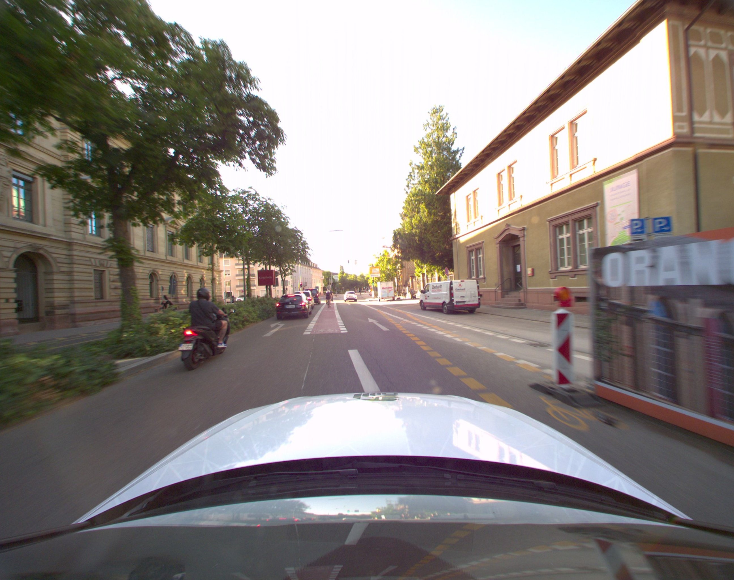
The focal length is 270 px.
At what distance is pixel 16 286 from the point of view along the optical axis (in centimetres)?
1487

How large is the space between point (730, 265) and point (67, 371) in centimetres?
827

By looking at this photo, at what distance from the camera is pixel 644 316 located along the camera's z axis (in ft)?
10.3

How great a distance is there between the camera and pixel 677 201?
350 inches

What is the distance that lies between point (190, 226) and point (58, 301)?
12.8m

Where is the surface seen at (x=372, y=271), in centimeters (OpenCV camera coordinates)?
(11, -266, 4416)

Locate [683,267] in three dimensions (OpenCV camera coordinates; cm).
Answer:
(315, -21, 278)

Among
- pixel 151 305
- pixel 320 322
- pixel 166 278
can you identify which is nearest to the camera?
pixel 320 322

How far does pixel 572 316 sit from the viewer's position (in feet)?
12.6

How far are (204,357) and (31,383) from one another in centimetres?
224

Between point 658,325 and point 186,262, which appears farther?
point 186,262

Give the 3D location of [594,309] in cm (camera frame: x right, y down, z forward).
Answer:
(304, 29, 376)

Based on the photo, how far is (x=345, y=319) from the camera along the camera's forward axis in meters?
15.2

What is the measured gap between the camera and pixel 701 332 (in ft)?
8.75

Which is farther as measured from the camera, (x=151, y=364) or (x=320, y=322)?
(x=320, y=322)

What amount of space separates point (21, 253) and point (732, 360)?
86.2 feet

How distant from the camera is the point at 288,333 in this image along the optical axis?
1017cm

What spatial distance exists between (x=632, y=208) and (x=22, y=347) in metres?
16.4

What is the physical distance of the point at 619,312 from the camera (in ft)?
11.2

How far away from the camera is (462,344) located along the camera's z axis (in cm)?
754

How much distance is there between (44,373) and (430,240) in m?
24.6

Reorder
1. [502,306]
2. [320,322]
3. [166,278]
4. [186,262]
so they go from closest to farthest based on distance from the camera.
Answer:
[320,322] → [502,306] → [166,278] → [186,262]

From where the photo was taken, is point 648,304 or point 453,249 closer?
point 648,304
